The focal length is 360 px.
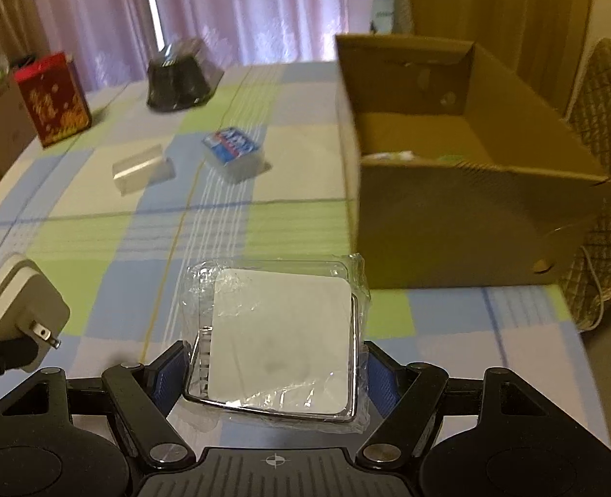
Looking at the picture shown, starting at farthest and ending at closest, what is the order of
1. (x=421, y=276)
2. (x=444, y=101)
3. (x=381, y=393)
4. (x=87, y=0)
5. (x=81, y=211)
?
(x=87, y=0), (x=444, y=101), (x=81, y=211), (x=421, y=276), (x=381, y=393)

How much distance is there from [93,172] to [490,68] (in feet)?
1.919

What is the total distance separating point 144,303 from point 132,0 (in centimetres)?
152.3

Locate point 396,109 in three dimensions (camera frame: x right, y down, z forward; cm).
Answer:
(14.3, -21.4, 52.2)

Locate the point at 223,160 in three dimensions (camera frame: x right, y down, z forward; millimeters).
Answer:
(-94, -103, 411)

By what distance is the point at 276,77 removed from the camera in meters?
0.651

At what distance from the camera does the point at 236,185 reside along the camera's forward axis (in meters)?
0.426

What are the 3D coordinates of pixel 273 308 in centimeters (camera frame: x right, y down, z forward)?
(-1.1, 2.1, 12.7)

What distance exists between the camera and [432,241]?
0.878ft

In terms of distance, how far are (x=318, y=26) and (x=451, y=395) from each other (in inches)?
62.73

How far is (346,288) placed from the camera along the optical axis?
5.25 inches

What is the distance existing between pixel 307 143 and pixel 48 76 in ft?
1.533

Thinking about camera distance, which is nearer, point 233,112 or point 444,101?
point 444,101

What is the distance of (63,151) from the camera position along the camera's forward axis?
0.528 m

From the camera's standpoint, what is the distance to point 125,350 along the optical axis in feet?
0.909

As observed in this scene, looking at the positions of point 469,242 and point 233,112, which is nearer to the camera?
point 469,242

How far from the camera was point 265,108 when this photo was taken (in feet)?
1.832

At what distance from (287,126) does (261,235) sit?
0.737 ft

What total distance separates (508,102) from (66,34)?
177.4cm

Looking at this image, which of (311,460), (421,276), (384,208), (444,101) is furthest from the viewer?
(444,101)

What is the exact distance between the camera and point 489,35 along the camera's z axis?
25.17 inches

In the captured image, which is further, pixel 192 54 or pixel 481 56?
pixel 192 54

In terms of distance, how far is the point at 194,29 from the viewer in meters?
1.333
